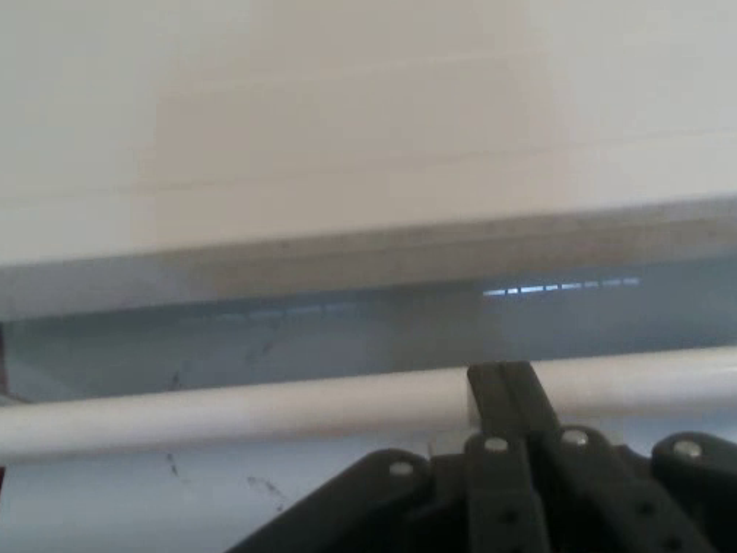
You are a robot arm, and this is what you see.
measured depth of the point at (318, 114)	27 cm.
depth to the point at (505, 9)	27 cm.
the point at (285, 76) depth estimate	27 cm.
